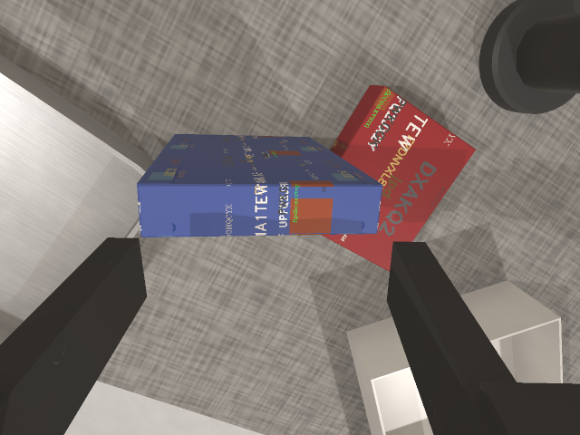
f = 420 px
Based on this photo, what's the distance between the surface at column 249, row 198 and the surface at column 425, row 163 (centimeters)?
19 cm
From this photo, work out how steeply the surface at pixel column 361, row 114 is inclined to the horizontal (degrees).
90°
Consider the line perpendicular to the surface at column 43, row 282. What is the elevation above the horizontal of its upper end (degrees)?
90°
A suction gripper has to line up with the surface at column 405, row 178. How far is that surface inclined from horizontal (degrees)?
0°
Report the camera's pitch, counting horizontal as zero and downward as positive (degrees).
70°
